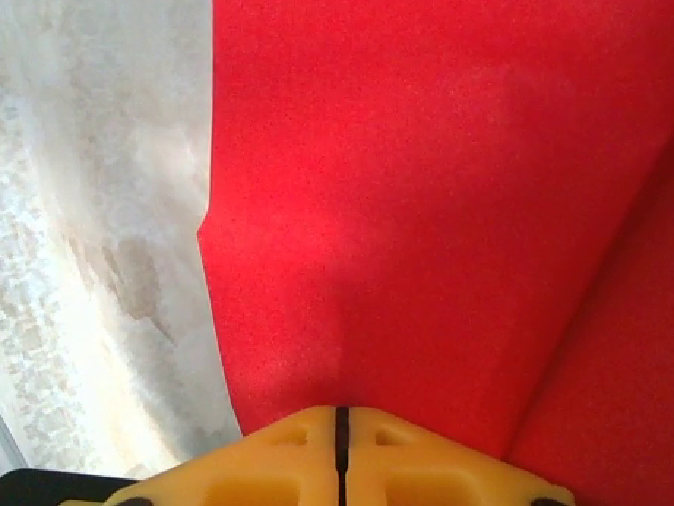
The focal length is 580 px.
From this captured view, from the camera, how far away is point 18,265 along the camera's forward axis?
11.59 inches

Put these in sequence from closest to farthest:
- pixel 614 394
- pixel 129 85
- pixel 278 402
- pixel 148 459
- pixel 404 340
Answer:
1. pixel 614 394
2. pixel 404 340
3. pixel 278 402
4. pixel 129 85
5. pixel 148 459

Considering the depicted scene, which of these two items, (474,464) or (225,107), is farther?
(225,107)

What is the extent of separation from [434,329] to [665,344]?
0.096ft

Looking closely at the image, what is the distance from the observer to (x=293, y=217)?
0.293 ft

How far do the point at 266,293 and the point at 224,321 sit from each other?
0.02 m

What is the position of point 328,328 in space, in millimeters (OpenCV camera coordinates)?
(-1, 12, 90)

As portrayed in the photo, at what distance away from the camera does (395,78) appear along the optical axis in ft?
0.23

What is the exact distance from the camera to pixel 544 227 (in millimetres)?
63

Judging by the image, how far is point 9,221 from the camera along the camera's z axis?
28.0 cm

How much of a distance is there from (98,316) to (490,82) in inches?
6.91

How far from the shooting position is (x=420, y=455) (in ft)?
0.24

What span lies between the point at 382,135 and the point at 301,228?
0.072 feet

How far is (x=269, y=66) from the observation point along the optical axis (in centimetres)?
8.4

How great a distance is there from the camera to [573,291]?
63 millimetres

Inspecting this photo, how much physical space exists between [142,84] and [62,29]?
1.93 inches

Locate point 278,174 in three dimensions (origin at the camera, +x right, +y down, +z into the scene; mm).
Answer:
(-9, -12, 89)

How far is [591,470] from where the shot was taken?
0.06m

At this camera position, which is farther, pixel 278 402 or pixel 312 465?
pixel 278 402

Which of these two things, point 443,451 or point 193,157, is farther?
point 193,157

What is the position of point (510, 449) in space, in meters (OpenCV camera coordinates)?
(0.022, 0.025, 0.075)

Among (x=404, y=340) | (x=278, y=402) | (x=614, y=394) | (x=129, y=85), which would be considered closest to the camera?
(x=614, y=394)

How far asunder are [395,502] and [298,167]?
1.86 inches
